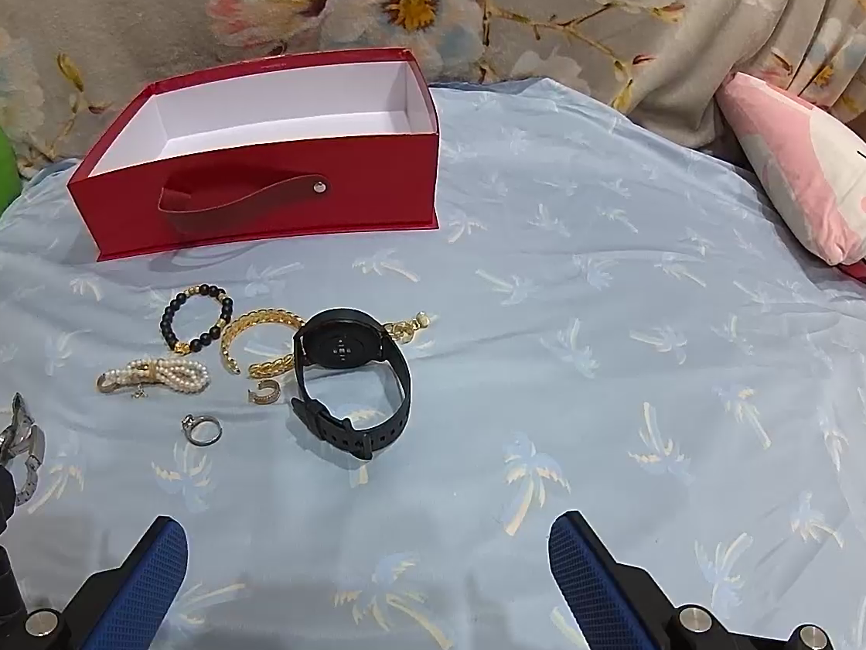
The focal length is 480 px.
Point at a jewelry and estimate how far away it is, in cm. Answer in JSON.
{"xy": [201, 342], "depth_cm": 31.0}
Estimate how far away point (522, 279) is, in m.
0.348
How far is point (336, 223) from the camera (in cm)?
39.7
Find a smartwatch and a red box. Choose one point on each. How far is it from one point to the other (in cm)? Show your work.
Smartwatch: at (338, 338), depth ≈ 26.8 cm
Red box: at (291, 142), depth ≈ 32.9 cm
Gap across the image ≈ 16.6 cm
Depth gap = 32.9 - 26.8 = 6.1 cm
Total distance = sqrt(gap across the image^2 + depth gap^2) = sqrt(16.6^2 + 6.1^2) = 17.7 cm
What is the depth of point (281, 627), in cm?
18.9
